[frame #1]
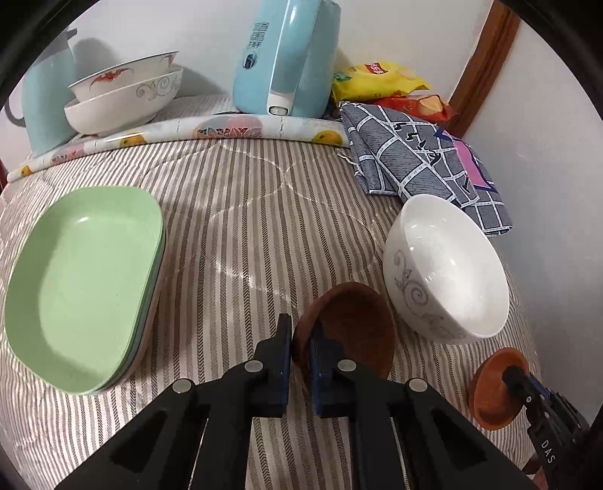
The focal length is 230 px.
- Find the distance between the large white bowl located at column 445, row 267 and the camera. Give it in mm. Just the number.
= 177
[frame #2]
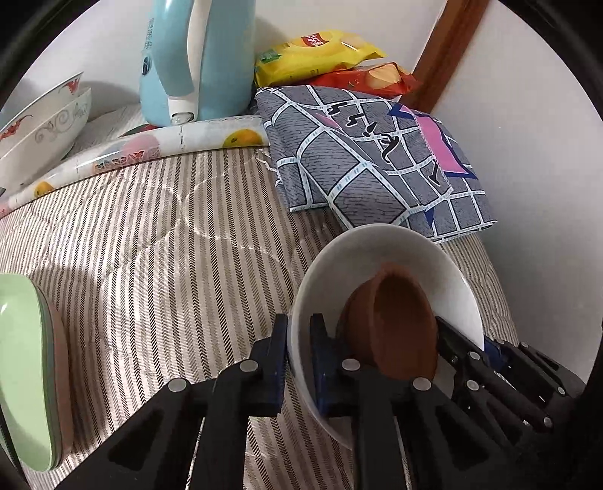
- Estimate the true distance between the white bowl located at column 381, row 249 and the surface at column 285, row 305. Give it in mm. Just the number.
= 71
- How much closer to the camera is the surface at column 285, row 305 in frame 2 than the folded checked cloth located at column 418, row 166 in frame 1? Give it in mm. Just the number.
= 36
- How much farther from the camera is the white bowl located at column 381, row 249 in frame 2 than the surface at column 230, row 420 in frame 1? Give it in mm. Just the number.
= 75
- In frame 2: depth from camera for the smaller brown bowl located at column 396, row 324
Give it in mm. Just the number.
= 121
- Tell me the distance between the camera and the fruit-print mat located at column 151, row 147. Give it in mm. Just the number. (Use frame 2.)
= 167
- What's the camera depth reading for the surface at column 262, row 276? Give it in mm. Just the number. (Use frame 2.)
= 157
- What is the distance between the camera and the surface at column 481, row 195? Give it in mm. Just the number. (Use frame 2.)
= 216
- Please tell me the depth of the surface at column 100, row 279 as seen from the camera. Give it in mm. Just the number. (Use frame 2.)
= 125
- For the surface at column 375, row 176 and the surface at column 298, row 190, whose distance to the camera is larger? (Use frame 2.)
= surface at column 298, row 190
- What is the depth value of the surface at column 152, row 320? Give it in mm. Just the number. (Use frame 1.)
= 110
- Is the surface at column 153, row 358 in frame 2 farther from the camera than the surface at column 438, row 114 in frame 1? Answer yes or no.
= no
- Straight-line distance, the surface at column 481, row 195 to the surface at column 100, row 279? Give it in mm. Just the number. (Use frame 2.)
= 402
